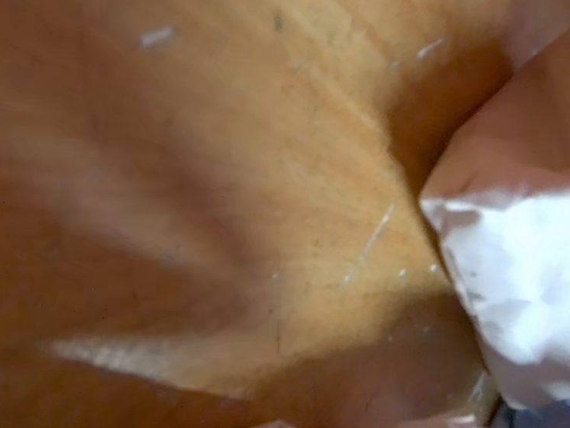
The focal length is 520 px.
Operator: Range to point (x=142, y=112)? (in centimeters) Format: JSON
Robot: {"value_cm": 6.9}
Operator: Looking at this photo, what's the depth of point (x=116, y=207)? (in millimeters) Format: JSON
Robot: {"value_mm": 72}
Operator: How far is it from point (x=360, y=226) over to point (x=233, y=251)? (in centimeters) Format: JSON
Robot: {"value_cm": 3.6}
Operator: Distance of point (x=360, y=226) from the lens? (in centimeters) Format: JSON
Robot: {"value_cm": 11.7}
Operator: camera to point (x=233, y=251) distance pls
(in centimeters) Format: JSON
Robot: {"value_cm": 9.2}
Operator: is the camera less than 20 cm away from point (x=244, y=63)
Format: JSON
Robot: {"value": true}
